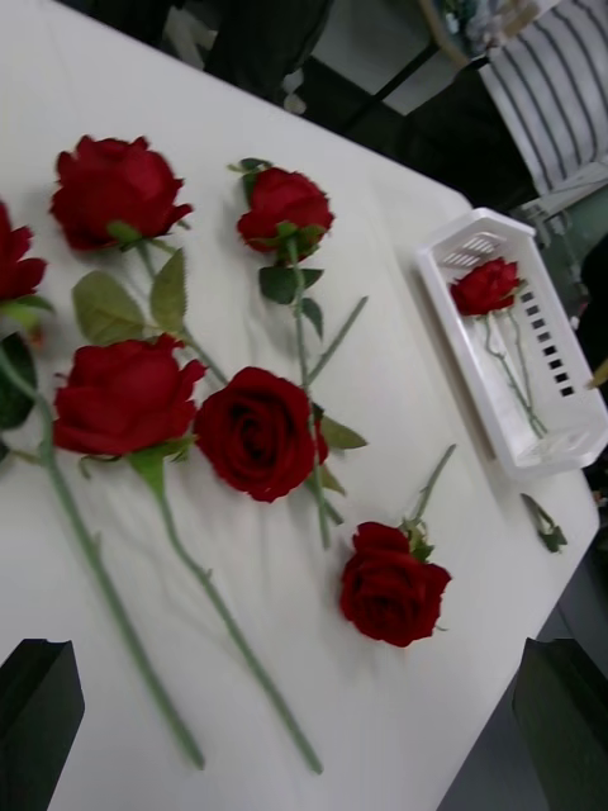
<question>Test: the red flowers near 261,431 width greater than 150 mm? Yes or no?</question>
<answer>No</answer>
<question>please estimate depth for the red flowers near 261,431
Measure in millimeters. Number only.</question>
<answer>337</answer>
